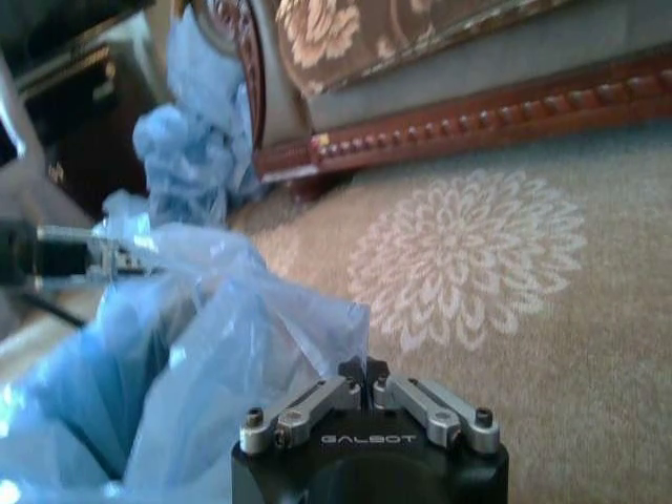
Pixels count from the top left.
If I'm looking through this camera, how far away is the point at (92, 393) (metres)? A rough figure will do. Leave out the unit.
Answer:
0.26
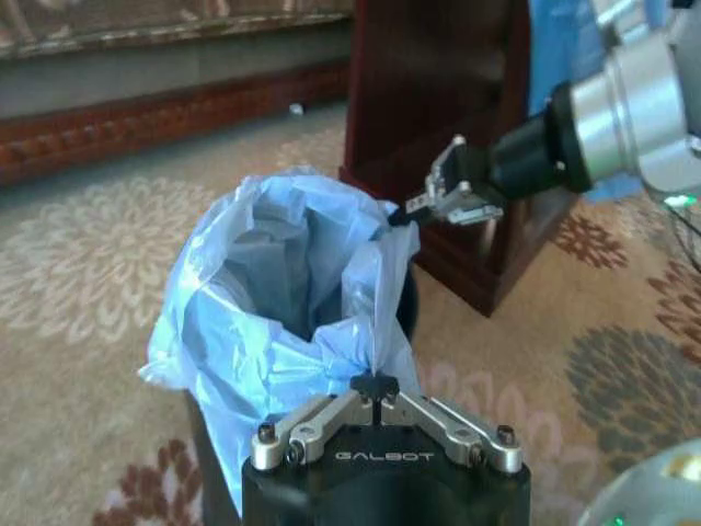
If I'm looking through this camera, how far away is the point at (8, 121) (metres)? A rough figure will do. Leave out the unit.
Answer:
0.67
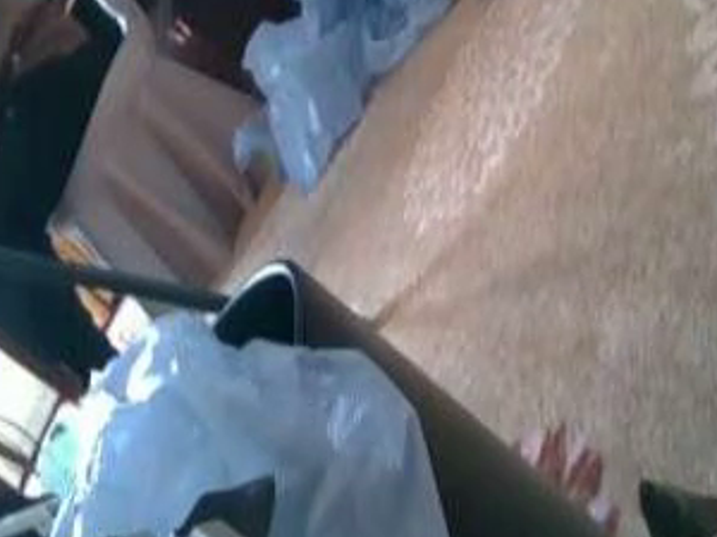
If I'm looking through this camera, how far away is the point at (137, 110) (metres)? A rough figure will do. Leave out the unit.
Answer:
1.89
